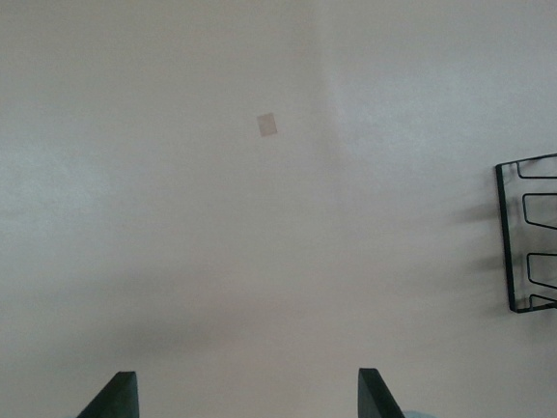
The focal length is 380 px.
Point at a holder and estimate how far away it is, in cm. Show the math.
Position in the image: (542, 233)
Edges: (537, 156), (537, 310)
Span in pixels = 310 − 156 = 154 px
Physical span ≈ 23.0 cm
Depth = focal length × physical span / span in pixels = 380 × 23.0 / 154 = 56.8 cm
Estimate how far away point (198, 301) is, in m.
0.55
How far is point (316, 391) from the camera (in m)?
0.57
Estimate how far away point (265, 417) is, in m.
0.57
